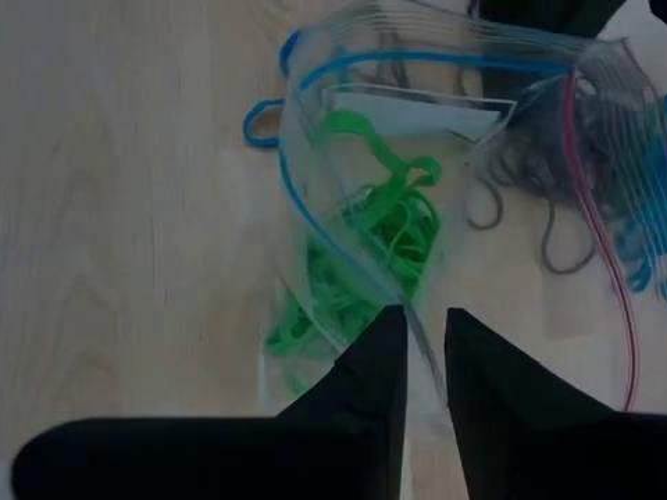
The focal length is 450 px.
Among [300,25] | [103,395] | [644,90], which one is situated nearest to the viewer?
[103,395]

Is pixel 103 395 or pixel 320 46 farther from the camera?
pixel 320 46

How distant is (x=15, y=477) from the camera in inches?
1.53

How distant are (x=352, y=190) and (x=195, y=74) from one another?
9.2 centimetres

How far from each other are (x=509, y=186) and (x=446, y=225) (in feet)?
0.151

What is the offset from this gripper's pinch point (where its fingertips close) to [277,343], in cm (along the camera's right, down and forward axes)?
(-4.7, 2.4, 10.7)

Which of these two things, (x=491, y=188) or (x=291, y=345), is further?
(x=491, y=188)

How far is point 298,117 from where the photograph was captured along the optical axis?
8.92 inches

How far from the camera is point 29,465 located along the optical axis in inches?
1.50

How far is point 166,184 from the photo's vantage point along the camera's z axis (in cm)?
21.2

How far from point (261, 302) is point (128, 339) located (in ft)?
0.190

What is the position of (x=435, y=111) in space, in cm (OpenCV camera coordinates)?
(5.4, -7.3, 23.5)

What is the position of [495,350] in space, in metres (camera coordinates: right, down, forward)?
(0.028, 0.018, 0.076)

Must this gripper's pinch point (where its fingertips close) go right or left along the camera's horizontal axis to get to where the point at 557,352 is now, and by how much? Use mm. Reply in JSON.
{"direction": "right", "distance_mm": 106}

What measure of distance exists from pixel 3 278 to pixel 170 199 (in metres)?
0.071

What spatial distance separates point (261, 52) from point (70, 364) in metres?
0.166

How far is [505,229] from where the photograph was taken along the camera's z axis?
244mm

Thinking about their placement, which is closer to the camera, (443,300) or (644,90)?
(443,300)

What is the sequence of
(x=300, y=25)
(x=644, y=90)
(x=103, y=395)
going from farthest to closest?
(x=644, y=90) → (x=300, y=25) → (x=103, y=395)

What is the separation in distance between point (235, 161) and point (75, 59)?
8.0 centimetres

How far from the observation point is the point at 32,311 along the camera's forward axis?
19.7 cm

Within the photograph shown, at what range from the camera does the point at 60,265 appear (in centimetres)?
20.0

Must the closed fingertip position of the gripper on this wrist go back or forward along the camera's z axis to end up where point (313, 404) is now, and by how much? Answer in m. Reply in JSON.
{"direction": "back", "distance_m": 0.045}

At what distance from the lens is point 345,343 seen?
0.714 feet

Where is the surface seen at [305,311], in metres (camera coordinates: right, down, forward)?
(-0.013, 0.029, 0.217)

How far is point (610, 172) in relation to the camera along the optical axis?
258mm

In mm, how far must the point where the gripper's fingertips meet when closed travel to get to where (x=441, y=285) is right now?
131
